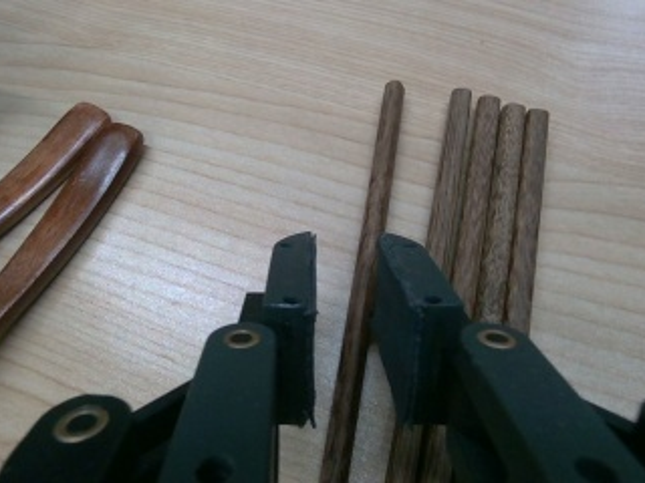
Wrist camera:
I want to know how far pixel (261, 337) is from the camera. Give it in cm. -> 6.8 centimetres
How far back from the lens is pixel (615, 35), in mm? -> 167 millimetres
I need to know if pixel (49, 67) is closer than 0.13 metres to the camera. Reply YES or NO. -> NO
